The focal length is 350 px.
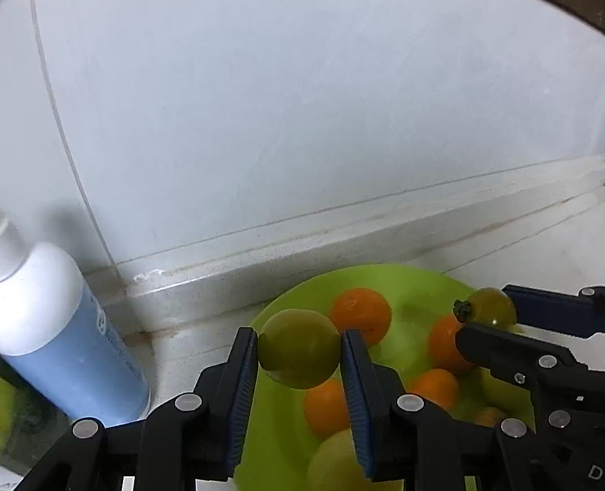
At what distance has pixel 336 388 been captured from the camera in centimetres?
18.3

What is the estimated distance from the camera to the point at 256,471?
0.514ft

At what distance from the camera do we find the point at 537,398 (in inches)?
3.30

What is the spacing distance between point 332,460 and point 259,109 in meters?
0.187

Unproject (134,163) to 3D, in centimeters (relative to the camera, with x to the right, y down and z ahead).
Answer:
(-9.4, -4.6, 17.6)

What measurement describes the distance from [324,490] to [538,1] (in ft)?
1.263

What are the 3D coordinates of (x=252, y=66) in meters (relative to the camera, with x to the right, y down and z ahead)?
(-0.026, -0.097, 0.169)

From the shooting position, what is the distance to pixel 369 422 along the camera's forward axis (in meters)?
0.074

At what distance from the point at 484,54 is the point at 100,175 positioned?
0.925ft

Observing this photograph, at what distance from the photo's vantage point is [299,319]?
0.379 feet

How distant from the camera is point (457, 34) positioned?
196mm

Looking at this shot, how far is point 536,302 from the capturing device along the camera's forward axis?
0.433 feet

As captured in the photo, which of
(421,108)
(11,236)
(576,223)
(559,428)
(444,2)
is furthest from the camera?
(576,223)

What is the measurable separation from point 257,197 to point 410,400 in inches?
6.78

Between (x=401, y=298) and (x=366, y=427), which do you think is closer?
(x=366, y=427)

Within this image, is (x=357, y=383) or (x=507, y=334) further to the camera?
(x=507, y=334)

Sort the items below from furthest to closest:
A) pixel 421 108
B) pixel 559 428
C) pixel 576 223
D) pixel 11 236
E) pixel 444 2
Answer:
pixel 576 223
pixel 421 108
pixel 444 2
pixel 11 236
pixel 559 428

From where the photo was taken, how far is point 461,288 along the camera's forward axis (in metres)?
0.252

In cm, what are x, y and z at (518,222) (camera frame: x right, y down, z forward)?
(25.2, -2.8, 35.0)

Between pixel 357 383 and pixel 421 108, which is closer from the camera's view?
pixel 357 383

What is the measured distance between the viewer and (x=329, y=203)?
0.829 feet

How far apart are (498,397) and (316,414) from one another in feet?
0.361

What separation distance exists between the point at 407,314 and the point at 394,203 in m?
0.091
